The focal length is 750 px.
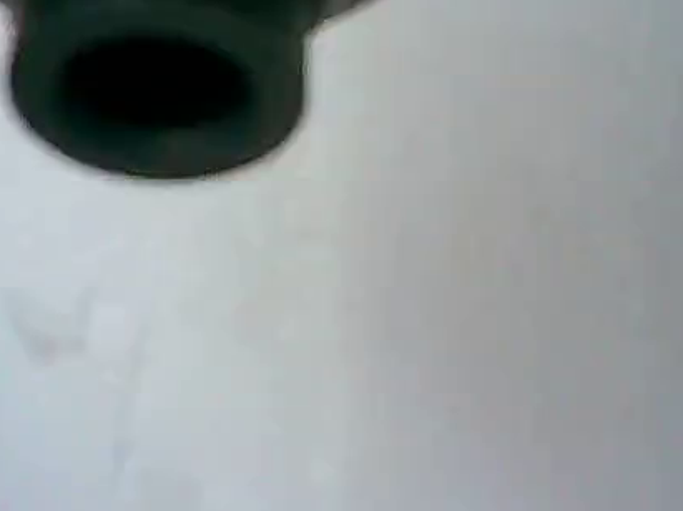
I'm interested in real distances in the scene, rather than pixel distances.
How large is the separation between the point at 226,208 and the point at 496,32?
0.329 ft

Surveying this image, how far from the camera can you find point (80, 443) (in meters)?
0.231

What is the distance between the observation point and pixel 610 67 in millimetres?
235

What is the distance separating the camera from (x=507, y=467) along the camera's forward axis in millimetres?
231

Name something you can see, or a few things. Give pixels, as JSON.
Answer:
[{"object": "black sleeve", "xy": [158, 85]}]

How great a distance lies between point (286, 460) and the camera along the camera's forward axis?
0.757 feet

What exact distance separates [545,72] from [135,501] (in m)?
0.182

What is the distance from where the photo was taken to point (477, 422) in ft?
0.759

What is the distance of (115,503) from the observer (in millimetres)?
230

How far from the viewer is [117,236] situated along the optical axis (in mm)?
233

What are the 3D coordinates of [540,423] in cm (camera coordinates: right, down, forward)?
(5.9, 5.0, 23.1)

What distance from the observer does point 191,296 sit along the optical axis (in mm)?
232

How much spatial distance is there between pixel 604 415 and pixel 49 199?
0.182 meters

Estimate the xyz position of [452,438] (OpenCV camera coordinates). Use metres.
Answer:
(0.033, 0.055, 0.231)

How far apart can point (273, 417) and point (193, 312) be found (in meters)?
0.040
